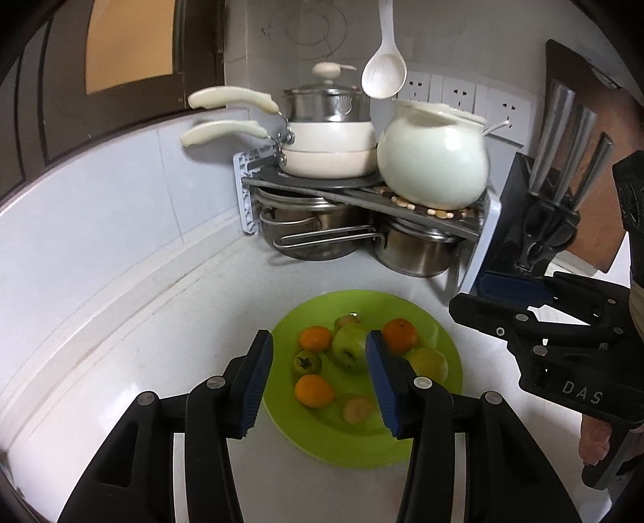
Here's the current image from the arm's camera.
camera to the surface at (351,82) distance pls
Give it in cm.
Estimated at 30.8 centimetres.
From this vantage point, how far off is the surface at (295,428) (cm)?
It's roughly 19.1 centimetres from the lens.
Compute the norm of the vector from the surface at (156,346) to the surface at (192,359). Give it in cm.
roughly 6.3 centimetres
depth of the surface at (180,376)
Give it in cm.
Roughly 24.0 centimetres from the viewpoint.
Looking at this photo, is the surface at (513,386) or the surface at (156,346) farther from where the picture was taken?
The surface at (156,346) sits farther back.
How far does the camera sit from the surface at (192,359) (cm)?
That's 26.1 centimetres.
